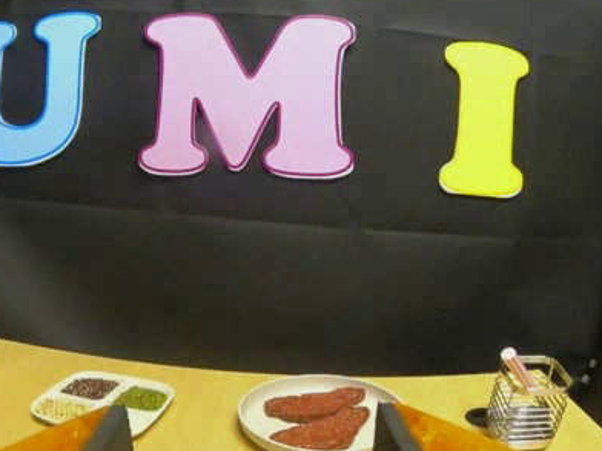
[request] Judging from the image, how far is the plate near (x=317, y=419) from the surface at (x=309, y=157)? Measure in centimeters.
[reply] 45.0 cm.
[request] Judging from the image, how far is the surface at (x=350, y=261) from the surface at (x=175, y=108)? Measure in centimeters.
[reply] 40.1 cm.
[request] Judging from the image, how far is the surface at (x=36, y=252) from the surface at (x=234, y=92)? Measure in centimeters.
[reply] 46.3 cm.
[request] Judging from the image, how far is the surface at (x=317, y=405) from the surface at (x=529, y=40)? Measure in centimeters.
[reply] 76.8 cm.
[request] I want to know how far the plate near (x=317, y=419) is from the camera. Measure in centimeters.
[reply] 57.2 cm.
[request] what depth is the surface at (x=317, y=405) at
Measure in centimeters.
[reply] 59.5 cm.
